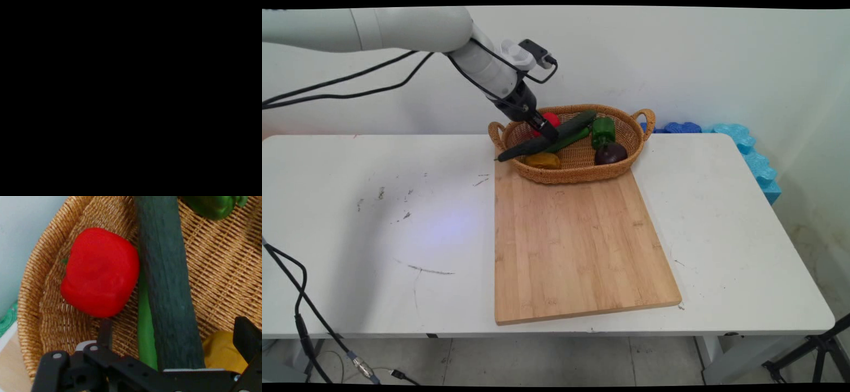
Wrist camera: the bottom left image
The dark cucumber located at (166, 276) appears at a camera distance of nine inches.
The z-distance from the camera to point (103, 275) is nine inches.
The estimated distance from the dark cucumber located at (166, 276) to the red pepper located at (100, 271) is two inches.
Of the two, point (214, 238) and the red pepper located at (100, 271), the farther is point (214, 238).
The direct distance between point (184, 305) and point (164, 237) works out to two inches.
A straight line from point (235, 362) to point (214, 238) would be five inches long.
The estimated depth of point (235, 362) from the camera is nine inches.
